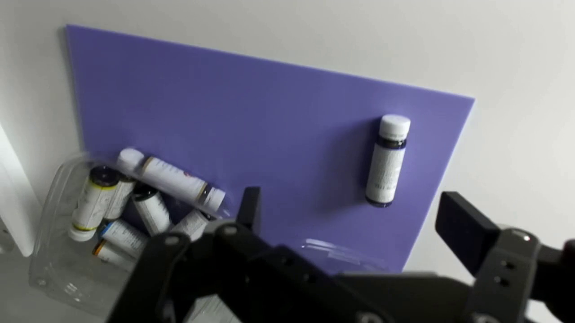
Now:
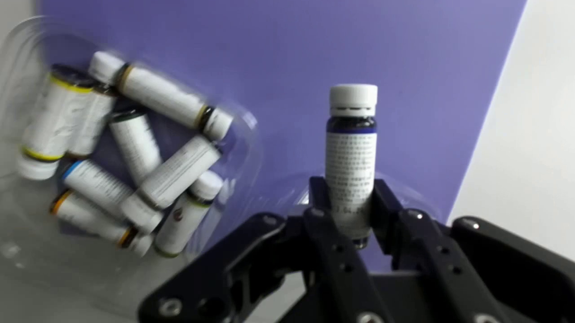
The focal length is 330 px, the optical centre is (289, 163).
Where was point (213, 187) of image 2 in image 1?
hidden
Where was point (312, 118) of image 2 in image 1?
[287, 195]
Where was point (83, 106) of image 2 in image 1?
[112, 195]
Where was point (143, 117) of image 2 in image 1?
[156, 196]
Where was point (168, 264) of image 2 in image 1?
hidden
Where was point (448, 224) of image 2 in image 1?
[402, 273]
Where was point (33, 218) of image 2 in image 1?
[81, 251]
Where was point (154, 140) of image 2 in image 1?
[165, 209]
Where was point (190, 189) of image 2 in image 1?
hidden
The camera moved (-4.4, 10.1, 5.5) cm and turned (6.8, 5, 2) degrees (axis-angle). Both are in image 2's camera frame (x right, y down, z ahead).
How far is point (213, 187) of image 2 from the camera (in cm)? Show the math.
Match in image 1: hidden, so can't triangulate
Depth ≈ 24.7 cm
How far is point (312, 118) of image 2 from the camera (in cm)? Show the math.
Match in image 1: (287, 195)
Lens distortion: small
Corrected for the turn = (287, 195) rotated by (-6.8, -5, -2) degrees = (260, 236)
Shift in y = 236 − 118 = 118 px
Pixels from centre = 236 − 163 = 73 px
Depth = (focal length × move down − pixels from centre × move ahead) ÷ shift = (330 × 10.1 − 73 × 5.5) ÷ 118 = (3333 − 401.5) ÷ 118 = 2931.5 ÷ 118 = 24.8 cm
